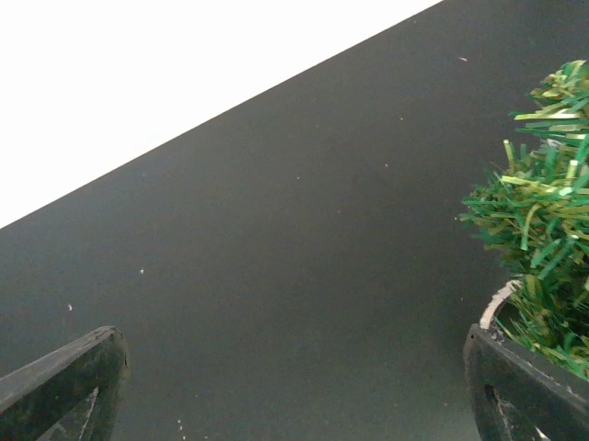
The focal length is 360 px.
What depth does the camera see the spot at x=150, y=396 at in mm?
roughly 331 millimetres
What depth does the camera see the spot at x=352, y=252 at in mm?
roughly 378 millimetres
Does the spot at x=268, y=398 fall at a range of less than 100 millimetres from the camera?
no
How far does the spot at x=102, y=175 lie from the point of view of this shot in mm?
roughly 510 millimetres
